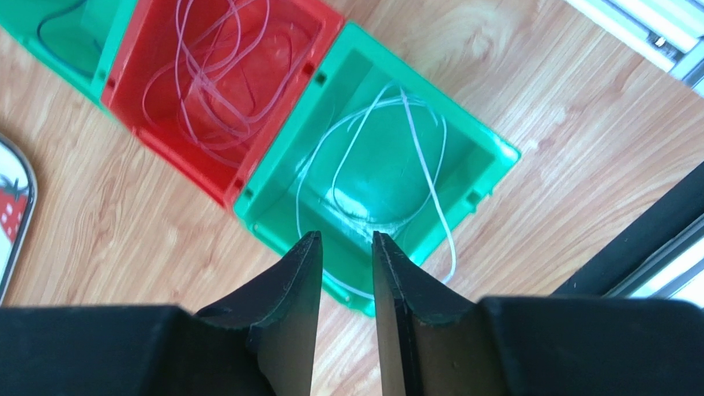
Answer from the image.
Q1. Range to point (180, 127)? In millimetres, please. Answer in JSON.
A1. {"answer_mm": 318}

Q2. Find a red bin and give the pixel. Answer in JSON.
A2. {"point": [169, 146]}

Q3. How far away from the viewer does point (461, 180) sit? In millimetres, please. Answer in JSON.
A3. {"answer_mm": 240}

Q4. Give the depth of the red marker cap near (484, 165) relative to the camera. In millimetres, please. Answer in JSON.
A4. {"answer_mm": null}

